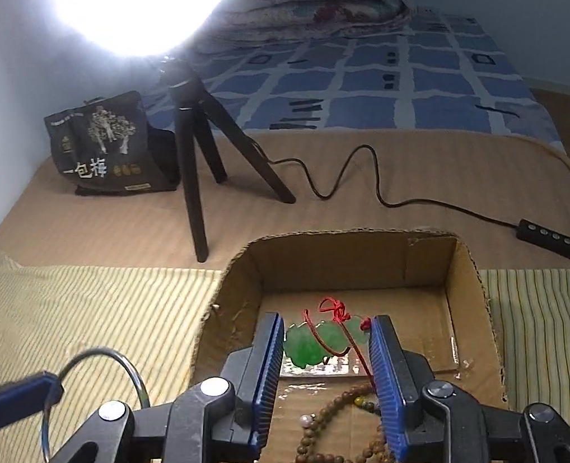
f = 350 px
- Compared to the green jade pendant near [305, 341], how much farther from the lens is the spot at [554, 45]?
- The spot at [554, 45] is 85.4 centimetres farther back.
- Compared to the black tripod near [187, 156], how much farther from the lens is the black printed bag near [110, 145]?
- The black printed bag near [110, 145] is 11.7 centimetres farther back.
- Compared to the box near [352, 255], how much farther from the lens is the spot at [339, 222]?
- The spot at [339, 222] is 9.6 centimetres farther back.
